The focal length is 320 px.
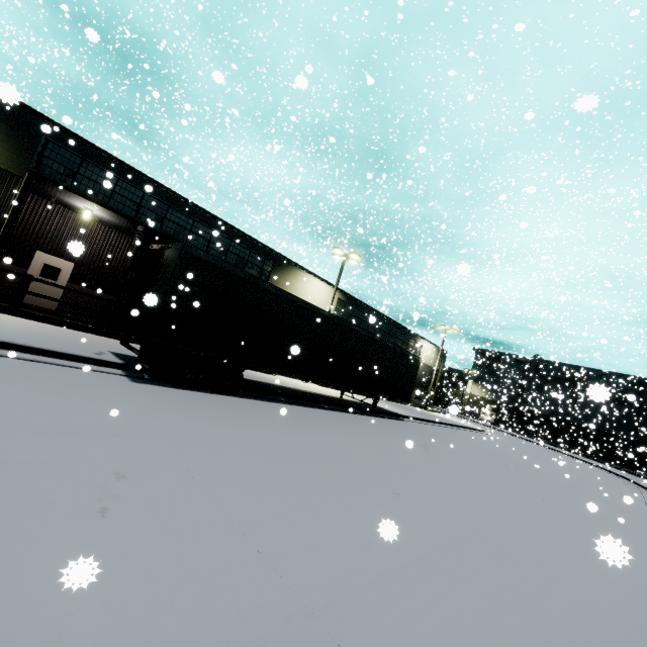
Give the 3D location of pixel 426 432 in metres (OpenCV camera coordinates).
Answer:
(5.44, 5.76, 17.14)

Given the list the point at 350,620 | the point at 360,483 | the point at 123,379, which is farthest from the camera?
the point at 123,379

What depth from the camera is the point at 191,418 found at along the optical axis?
265 inches

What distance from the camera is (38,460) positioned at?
3.46 m

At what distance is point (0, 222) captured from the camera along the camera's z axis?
12.9 metres

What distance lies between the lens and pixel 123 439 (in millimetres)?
4668

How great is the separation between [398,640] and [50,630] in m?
2.38

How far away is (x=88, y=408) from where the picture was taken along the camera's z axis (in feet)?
17.8

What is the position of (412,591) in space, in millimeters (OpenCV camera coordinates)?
(893, 2680, 3230)

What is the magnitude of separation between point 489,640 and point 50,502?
4.10m

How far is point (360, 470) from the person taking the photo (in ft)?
22.1

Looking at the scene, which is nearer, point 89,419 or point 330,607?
point 330,607

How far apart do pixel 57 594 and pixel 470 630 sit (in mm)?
3301

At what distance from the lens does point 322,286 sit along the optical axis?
25.6 meters

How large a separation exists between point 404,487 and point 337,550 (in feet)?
11.3

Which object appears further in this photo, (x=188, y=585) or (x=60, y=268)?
(x=60, y=268)

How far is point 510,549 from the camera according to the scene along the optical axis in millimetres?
5031

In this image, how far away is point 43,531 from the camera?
2.54 m

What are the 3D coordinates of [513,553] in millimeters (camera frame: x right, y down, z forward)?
(2884, 3499, 4922)

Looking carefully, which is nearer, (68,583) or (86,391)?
(68,583)

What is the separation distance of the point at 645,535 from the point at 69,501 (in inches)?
529

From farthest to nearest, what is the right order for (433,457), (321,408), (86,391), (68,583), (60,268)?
(60,268) → (321,408) → (433,457) → (86,391) → (68,583)

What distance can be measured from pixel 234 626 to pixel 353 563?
1.54 meters
